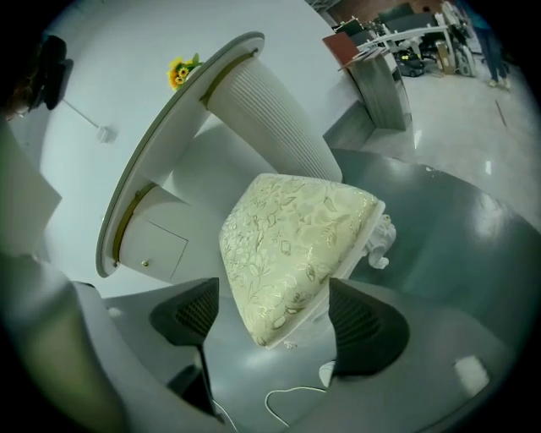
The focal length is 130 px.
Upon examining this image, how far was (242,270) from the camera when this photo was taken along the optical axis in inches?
8.06

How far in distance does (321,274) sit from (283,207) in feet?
0.372

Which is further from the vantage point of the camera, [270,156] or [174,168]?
[174,168]

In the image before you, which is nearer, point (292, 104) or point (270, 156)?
point (292, 104)

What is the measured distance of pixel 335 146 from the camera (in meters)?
0.959

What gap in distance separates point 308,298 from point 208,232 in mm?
499

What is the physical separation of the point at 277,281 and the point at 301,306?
4.0 centimetres

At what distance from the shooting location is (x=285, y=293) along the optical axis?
131 mm

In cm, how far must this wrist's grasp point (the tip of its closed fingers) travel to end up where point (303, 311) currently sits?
6.5

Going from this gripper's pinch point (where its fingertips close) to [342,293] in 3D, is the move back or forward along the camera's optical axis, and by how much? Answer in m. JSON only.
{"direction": "back", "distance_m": 0.044}

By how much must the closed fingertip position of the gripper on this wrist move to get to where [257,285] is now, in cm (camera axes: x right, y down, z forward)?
(-1.0, 4.5, 5.6)

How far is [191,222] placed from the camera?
47.3 centimetres

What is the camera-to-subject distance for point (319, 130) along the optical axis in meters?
0.894

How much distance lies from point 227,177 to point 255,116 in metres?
0.532

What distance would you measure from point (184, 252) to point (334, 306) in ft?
1.648

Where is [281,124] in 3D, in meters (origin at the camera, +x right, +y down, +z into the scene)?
(0.041, -0.308, 0.388)

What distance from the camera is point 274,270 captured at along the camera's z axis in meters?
0.156

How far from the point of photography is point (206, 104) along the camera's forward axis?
37.2 centimetres

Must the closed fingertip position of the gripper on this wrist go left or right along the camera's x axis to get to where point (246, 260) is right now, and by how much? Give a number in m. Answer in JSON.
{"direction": "left", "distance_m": 0.033}

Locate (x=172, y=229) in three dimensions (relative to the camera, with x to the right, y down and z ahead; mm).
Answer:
(-352, 56, 398)

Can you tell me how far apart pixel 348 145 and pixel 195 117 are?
1.198 meters

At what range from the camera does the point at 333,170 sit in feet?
1.828

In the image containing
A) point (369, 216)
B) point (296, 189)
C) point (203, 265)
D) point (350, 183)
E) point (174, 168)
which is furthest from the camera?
point (174, 168)

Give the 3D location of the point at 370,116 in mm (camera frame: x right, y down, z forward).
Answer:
(1018, -990, 899)

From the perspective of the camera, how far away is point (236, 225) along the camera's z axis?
0.304 metres

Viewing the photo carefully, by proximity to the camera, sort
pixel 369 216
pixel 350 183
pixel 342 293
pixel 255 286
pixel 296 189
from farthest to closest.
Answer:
pixel 350 183, pixel 296 189, pixel 255 286, pixel 369 216, pixel 342 293

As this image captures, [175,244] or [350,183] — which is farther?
[350,183]
